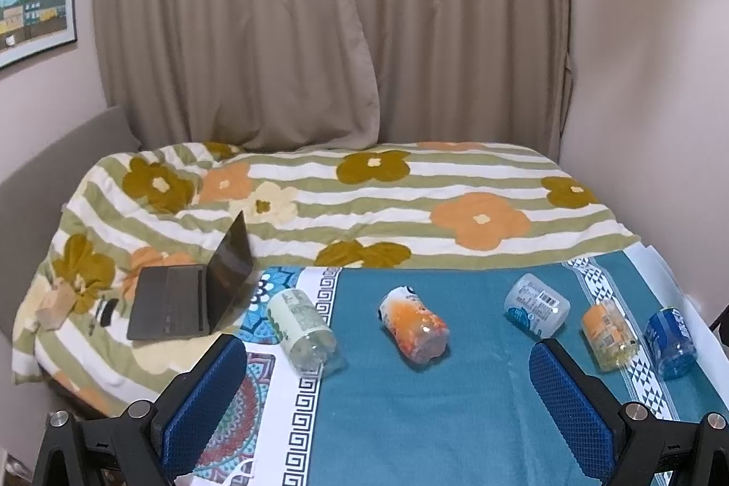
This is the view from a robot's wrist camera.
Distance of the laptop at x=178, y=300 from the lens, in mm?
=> 717 millimeters
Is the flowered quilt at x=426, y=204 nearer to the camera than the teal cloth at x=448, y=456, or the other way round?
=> the teal cloth
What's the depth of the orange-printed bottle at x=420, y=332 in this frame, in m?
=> 0.369 meters
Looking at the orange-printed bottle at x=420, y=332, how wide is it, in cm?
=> 5.4 centimeters
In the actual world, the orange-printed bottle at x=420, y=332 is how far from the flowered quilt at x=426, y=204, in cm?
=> 69.3 centimeters
